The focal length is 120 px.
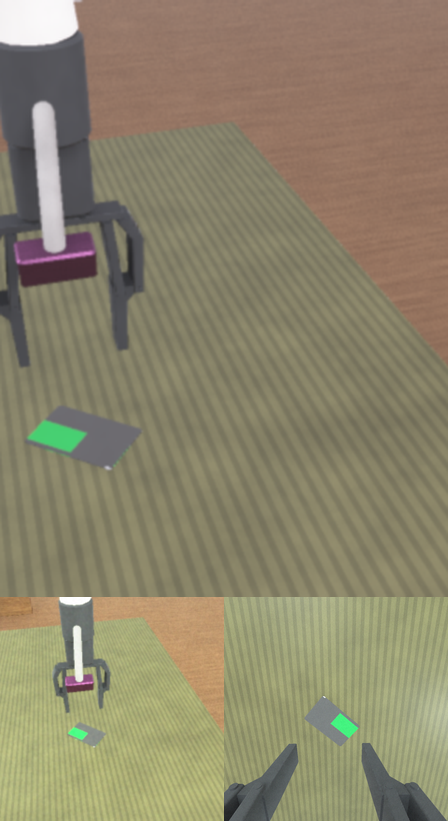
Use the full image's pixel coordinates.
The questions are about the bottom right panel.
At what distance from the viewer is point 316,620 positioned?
0.578ft

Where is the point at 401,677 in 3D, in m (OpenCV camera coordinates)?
(0.106, -0.052, 0.197)

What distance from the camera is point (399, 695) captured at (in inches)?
8.05

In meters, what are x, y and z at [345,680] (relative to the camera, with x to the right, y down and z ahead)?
(0.015, -0.046, 0.198)

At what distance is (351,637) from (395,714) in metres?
0.146

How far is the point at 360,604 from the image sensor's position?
172 millimetres

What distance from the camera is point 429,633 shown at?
7.15 inches

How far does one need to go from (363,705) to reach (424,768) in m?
0.185

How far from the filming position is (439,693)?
204mm

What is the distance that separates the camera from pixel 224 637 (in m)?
0.180

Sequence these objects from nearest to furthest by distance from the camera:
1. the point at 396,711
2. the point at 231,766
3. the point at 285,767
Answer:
the point at 285,767 → the point at 396,711 → the point at 231,766

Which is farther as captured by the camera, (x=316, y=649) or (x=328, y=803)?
(x=328, y=803)

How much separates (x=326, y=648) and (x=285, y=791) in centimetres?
29.0

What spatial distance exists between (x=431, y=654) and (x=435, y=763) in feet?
0.676

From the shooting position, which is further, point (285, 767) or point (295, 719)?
point (295, 719)

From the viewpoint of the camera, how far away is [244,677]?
0.195m

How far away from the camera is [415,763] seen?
0.781 ft
